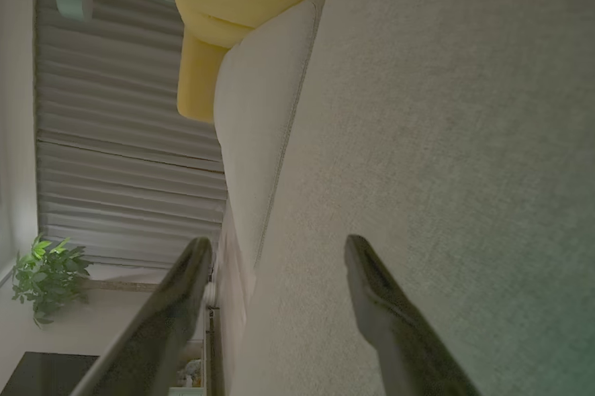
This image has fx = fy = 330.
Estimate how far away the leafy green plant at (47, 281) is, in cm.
303.2
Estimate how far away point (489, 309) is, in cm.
12.1
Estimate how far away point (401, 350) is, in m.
0.07
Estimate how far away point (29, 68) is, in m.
3.04
